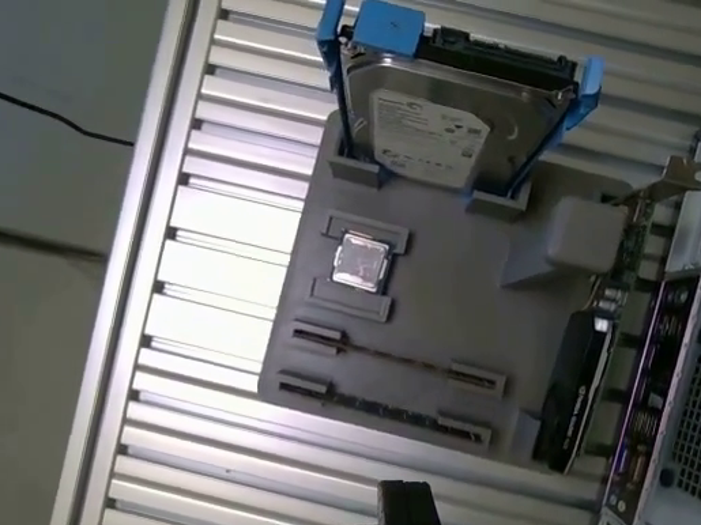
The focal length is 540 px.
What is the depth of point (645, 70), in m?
0.37
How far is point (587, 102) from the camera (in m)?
0.21
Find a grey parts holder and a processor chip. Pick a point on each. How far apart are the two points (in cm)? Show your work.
Grey parts holder: pixel (437, 359), depth: about 36.6 cm
Processor chip: pixel (361, 259), depth: about 35.5 cm
Difference across the image: about 8.4 cm
Depth difference = 36.6 - 35.5 = 1.1 cm
Total distance = sqrt(difference across the image^2 + depth difference^2) = sqrt(8.4^2 + 1.1^2) = 8.5 cm
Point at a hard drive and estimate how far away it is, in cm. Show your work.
Location: (455, 112)
Edge pixels: (331, 72), (561, 135)
Apparent size = sqrt((561 - 331)^2 + (135 - 72)^2) = 238 px
True size: about 10.9 cm
Depth = focal length * true size / apparent size = 540 * 10.9 / 238 = 24.7 cm
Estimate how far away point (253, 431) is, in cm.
37.9
